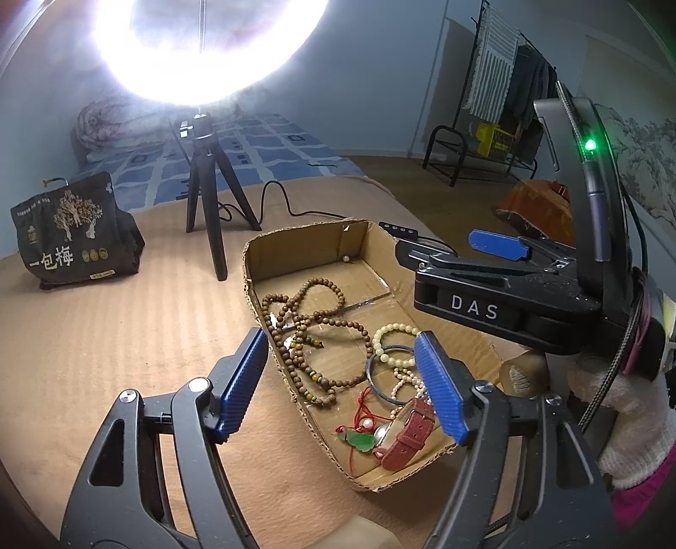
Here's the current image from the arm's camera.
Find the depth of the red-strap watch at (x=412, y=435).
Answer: 14.3 centimeters.
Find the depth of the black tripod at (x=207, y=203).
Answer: 27.8 centimeters.
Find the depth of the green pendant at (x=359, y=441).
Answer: 17.9 centimeters.
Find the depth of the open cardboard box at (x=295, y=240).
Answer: 30.1 centimeters.
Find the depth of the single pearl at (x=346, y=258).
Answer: 34.9 centimeters.
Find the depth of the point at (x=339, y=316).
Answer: 28.3 centimeters.
